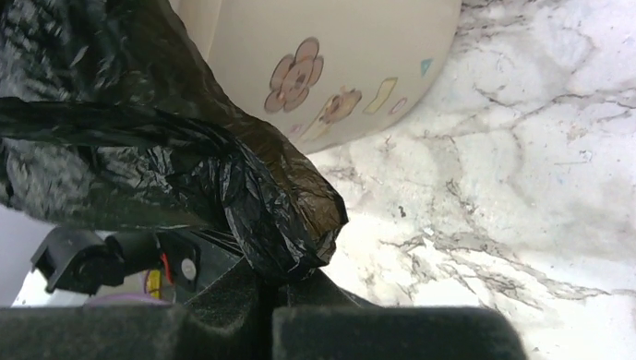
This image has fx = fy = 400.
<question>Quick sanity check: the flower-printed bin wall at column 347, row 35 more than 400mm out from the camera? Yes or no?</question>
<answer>no</answer>
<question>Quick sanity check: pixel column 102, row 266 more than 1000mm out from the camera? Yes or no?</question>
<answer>no</answer>
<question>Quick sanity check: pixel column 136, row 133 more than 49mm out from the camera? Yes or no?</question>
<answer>yes</answer>
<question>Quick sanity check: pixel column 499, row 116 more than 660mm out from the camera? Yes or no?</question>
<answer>no</answer>
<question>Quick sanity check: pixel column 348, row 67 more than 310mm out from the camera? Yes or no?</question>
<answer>no</answer>
